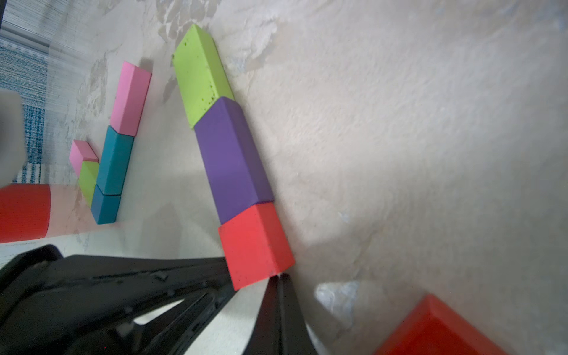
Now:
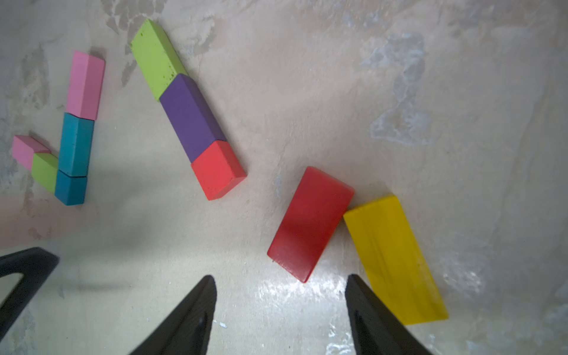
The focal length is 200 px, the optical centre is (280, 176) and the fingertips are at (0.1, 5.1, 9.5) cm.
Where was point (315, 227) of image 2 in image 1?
out of view
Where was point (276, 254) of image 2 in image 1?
out of view
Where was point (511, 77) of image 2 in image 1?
out of view
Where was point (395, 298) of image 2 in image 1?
out of view
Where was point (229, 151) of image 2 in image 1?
[274, 222]
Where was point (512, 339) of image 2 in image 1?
out of view
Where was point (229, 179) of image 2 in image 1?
[268, 273]
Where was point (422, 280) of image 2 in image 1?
out of view
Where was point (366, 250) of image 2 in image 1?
out of view
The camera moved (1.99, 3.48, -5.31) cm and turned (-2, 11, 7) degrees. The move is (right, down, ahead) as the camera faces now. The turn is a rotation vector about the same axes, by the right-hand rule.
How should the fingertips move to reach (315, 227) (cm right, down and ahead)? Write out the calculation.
In image 1: out of view, so can't triangulate
Depth ≈ 11.8 cm
Right of the camera = (x - centre x) · depth / focal length = (315 - 280) · 11.8 / 200 = 2.1 cm
Down from the camera = (y - centre y) · depth / focal length = (227 - 176) · 11.8 / 200 = 3.0 cm
From the fingertips = (right, down, depth) - fingertips = (2.1, 3.0, 11.8) - (0.1, 5.1, 9.5) = (2.0, -2.1, 2.3) cm
Between the fingers? no
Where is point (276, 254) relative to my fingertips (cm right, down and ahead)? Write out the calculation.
In image 1: out of view, so can't triangulate
Depth ≈ 12.8 cm
Right of the camera ≈ -0.3 cm
Down from the camera ≈ 4.7 cm
From the fingertips = (right, down, depth) - fingertips = (-0.3, 4.7, 12.8) - (0.1, 5.1, 9.5) = (-0.4, -0.4, 3.3) cm
Between the fingers? no
